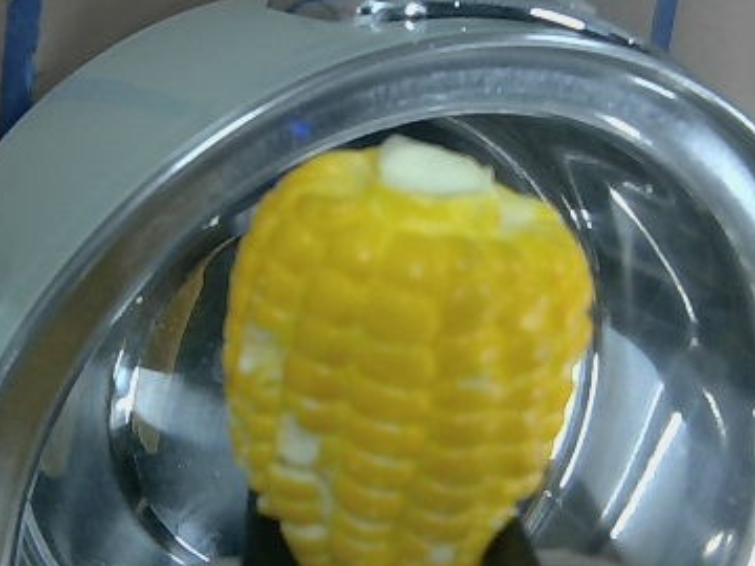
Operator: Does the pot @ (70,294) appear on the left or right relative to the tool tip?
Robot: Left.
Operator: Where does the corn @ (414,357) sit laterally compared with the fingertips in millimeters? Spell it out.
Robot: Two millimetres to the right.
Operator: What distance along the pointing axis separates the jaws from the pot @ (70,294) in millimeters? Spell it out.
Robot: Twenty millimetres.
